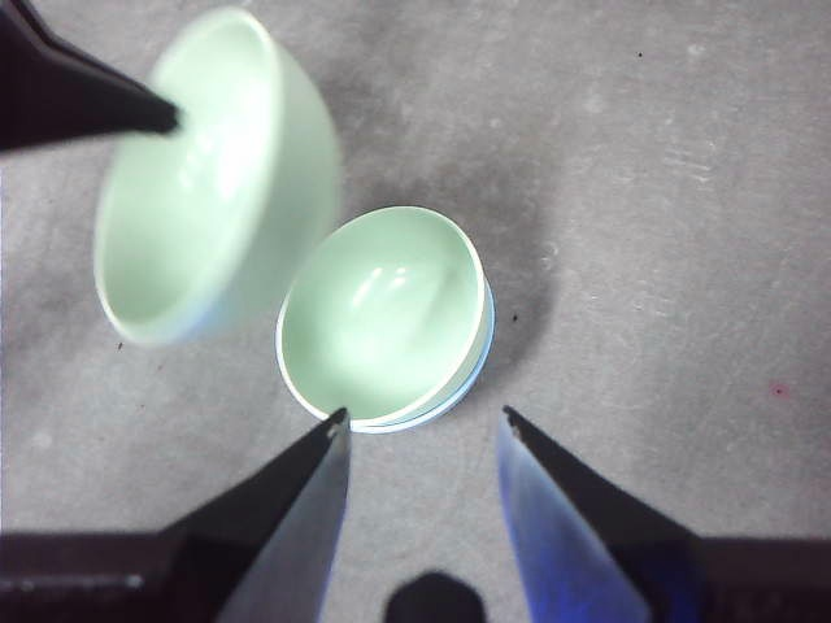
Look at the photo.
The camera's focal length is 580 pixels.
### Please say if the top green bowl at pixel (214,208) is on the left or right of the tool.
left

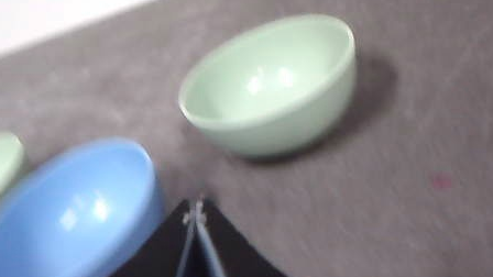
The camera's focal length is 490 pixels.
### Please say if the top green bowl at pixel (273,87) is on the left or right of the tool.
right

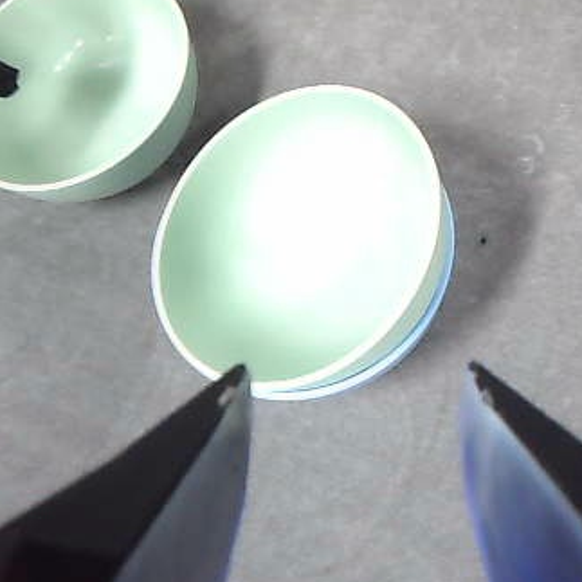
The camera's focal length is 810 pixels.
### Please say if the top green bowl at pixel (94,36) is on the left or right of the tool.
left

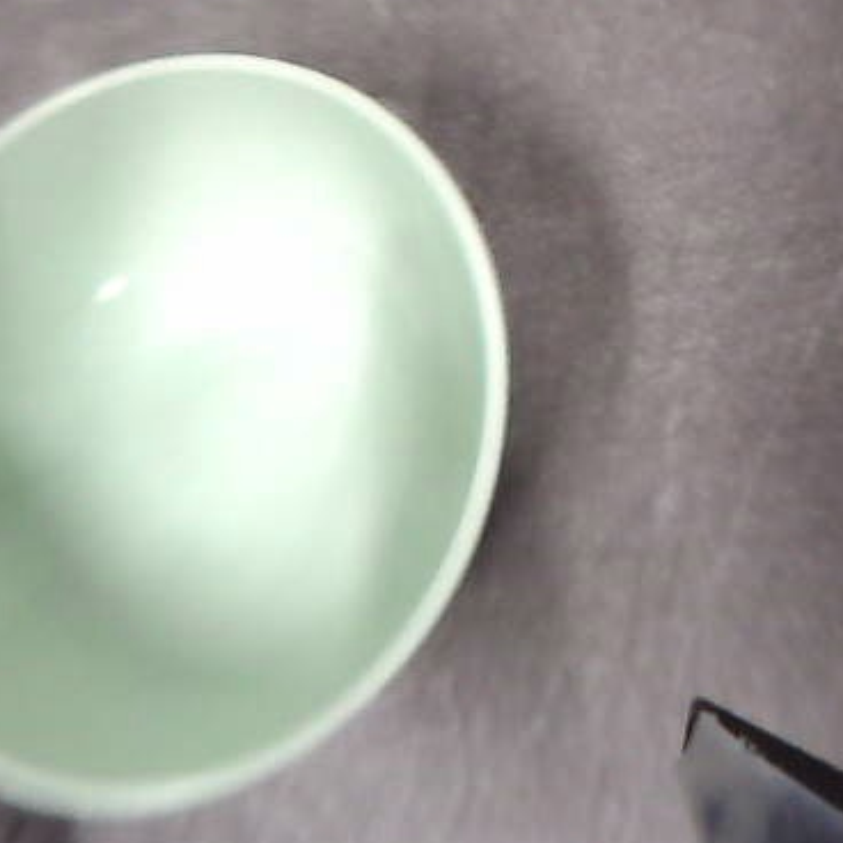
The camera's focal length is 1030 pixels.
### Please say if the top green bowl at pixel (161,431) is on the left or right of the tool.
left

